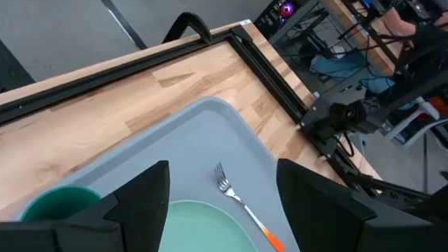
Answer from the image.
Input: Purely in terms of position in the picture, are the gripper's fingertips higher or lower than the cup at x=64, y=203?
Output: higher
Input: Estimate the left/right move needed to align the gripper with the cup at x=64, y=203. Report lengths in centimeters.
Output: left 15.0 cm
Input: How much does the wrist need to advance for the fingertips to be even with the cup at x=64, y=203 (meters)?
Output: 0.122 m
